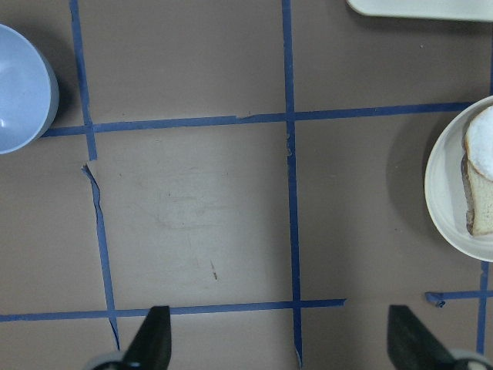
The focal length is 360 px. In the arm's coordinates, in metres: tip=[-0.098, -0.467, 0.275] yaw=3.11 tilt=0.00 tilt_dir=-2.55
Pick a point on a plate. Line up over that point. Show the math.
Plate: at (444, 188)
Where the gripper would land: (260, 207)
Offset right in the picture: about 0.221 m
Offset up in the picture: about 0.020 m
Picture right, in the arm's axes = (cos(yaw), sin(yaw)) = (cos(3.11), sin(3.11)) = (-1.000, 0.032)
Picture up, in the arm's axes = (-sin(yaw), cos(yaw)) = (-0.032, -1.000)
Move = offset right * picture right + offset up * picture up = 0.221 * (-1.000, 0.032) + 0.020 * (-0.032, -1.000) = (-0.222, -0.013) m
Target = tip + move = (-0.098, -0.467) + (-0.222, -0.013) = (-0.320, -0.480) m
Length of the move = sqrt((-0.222)^2 + (-0.013)^2) = 0.222 m
Lined up already (within 0.02 m)? 0.222 >= 0.02, so no
